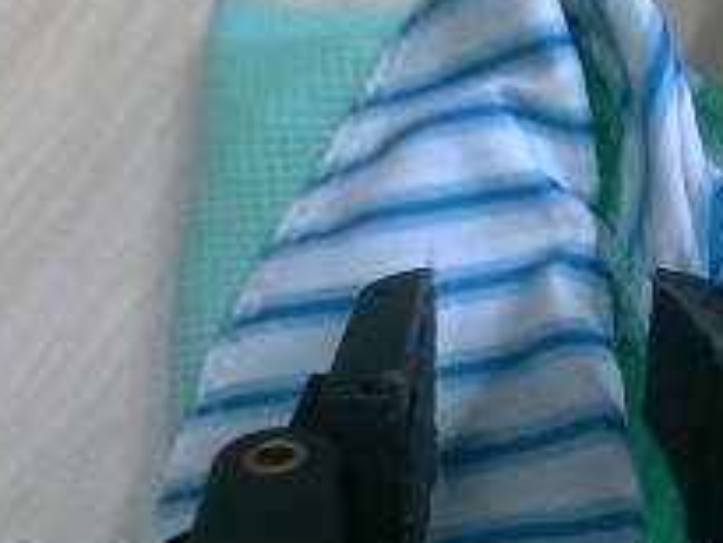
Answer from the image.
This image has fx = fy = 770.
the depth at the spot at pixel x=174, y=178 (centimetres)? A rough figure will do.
approx. 18cm
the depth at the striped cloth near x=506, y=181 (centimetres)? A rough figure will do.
approx. 13cm
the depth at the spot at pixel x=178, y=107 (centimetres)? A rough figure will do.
approx. 19cm
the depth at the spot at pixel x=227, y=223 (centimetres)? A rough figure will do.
approx. 17cm
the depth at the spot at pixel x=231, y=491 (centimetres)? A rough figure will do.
approx. 7cm
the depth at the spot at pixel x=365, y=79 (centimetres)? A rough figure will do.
approx. 17cm
